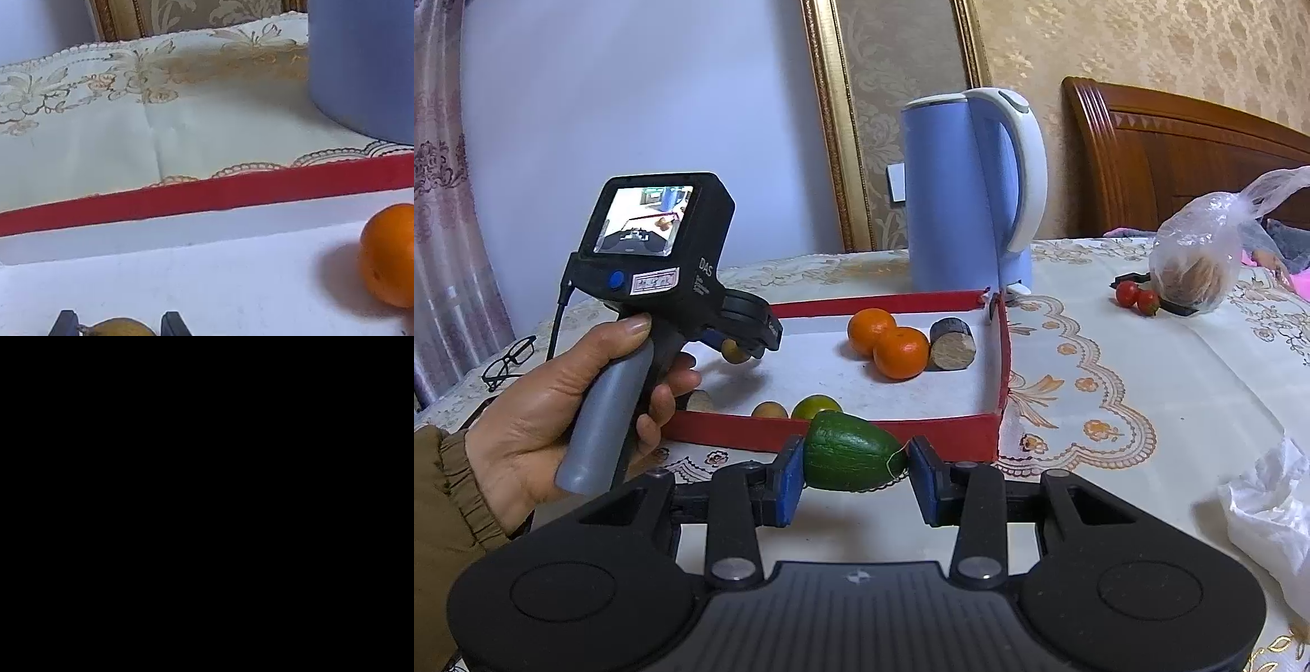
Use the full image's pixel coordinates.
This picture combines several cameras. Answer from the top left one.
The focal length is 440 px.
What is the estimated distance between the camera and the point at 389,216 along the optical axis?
0.170 meters

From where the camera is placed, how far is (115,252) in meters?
0.214

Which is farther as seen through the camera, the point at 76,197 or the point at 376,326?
the point at 76,197

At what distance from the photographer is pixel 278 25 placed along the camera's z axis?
0.486m

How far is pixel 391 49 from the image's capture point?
0.821 ft

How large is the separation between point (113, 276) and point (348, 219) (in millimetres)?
120

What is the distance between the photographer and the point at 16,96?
0.410 meters

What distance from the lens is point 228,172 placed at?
0.269m

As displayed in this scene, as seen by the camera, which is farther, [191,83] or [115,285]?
[191,83]

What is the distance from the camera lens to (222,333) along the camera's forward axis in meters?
0.174

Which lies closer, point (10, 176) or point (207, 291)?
point (207, 291)

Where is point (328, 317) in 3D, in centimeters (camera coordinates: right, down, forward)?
(5.4, 6.1, 17.5)

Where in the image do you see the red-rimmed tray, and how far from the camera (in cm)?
(191, 189), 20.5 cm

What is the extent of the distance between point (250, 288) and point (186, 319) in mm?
32

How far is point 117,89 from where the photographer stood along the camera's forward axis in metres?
0.387

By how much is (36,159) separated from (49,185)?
0.040 metres

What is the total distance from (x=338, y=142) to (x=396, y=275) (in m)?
0.140

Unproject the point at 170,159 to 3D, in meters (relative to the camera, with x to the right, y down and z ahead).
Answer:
(-0.024, -0.005, 0.286)
